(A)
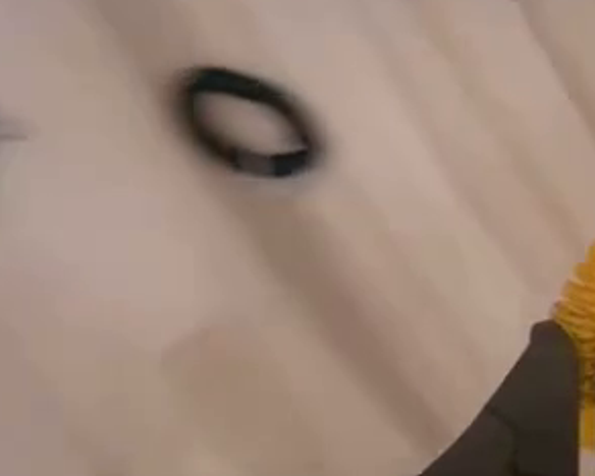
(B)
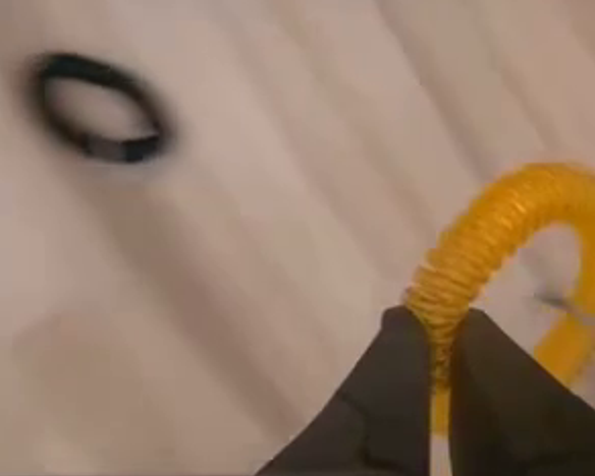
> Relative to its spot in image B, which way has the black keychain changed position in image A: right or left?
Right.
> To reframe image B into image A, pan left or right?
Left.
